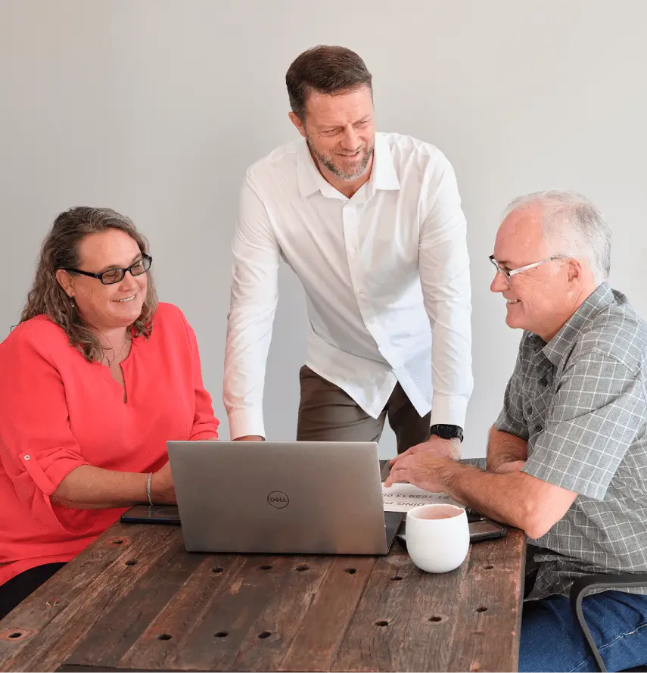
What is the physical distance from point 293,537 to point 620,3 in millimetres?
2164

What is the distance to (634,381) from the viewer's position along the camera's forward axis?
1.66m

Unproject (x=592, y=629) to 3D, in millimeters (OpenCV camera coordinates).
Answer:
(498, 542, 1644)

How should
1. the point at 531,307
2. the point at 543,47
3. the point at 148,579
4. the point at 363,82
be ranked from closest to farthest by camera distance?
the point at 148,579 → the point at 531,307 → the point at 363,82 → the point at 543,47

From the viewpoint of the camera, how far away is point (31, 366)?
2.08 meters

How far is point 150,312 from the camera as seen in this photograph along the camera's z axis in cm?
236

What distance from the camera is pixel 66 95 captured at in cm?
322

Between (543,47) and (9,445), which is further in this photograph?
(543,47)

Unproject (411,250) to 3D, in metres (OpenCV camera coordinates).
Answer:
(0.25, -0.25, 2.57)

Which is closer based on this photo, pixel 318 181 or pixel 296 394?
pixel 318 181

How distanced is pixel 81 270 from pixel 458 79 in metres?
1.48

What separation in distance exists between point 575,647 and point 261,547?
600 mm

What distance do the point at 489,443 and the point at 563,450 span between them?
46 centimetres

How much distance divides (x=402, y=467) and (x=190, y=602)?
594 mm

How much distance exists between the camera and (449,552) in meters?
1.45

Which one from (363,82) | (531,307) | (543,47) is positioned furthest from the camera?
(543,47)

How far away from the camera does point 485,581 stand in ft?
4.72

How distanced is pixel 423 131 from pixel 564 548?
169cm

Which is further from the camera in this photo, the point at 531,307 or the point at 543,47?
the point at 543,47

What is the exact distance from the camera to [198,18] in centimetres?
307

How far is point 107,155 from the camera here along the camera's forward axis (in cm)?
325

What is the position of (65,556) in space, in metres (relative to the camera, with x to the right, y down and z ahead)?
(-0.61, 0.51, 2.08)

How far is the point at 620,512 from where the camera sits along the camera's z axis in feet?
5.64
